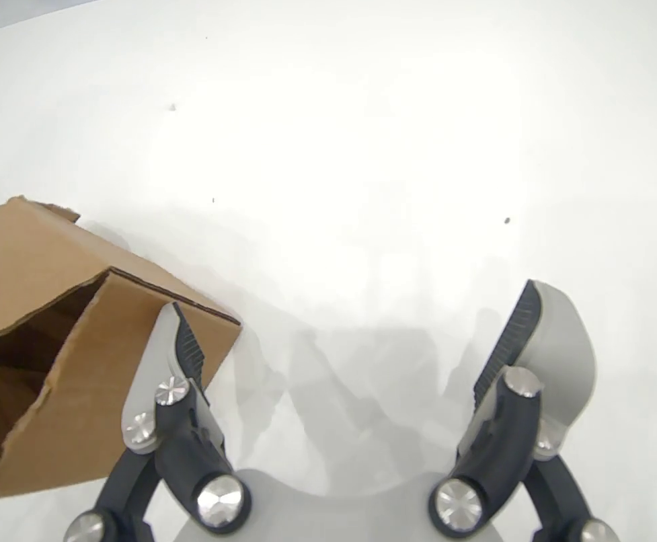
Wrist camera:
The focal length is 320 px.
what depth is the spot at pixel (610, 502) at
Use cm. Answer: 11 cm
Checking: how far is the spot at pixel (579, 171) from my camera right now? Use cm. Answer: 16 cm
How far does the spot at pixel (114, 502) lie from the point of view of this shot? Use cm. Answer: 7 cm
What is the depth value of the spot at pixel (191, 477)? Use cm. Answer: 6 cm
